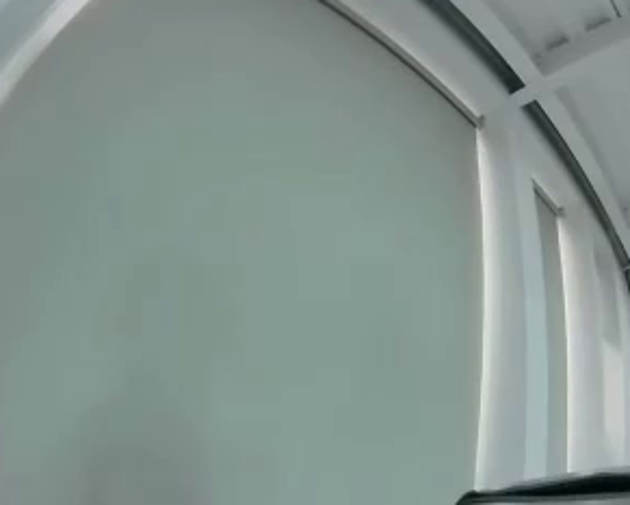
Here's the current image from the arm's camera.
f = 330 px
### From where this photo was taken, how far away is pixel (537, 358)?
[A] 102.6 centimeters
[B] 196.8 centimeters
[A] 102.6 centimeters

### How far is pixel (105, 217) located from pixel (537, 358)?
[A] 140.0 centimeters
[B] 73.5 centimeters
[C] 507.7 centimeters
[D] 266.6 centimeters
[A] 140.0 centimeters

### Of the two, pixel (607, 356) and pixel (206, 148), which one is farther back?
[A] pixel (607, 356)
[B] pixel (206, 148)
[A] pixel (607, 356)

